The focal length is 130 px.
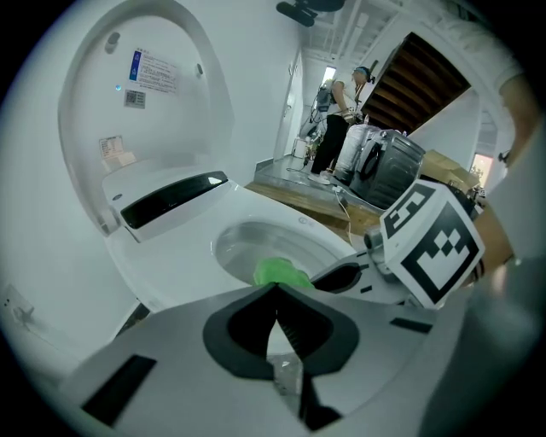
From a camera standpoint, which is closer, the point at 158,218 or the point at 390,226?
the point at 390,226

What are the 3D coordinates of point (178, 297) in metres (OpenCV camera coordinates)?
(-0.122, 0.101, 0.129)

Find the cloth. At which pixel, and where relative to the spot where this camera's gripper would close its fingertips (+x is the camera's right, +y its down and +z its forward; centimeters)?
(281, 274), offset (0.1, 0.9, 2.9)

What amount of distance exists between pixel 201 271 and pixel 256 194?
0.300 metres

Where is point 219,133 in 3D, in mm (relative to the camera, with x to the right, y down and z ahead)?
(-176, -281, 357)

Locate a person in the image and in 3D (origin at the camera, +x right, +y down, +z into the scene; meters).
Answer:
(337, 120), at (0.690, -1.070, 1.106)

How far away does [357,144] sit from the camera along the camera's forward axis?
1.650 meters

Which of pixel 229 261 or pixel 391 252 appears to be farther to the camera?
pixel 229 261

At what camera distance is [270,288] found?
0.095 m

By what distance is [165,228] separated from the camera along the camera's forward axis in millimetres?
185

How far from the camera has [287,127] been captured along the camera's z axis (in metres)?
2.315

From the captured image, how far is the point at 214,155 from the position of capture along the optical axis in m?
0.383

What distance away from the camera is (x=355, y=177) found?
158.1 centimetres

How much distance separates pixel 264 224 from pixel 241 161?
792 millimetres

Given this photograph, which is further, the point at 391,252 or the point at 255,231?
the point at 255,231

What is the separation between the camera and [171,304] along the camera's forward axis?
11.8cm

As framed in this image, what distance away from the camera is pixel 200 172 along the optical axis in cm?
29.9

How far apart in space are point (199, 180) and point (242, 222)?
0.152m

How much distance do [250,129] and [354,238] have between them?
1.412m
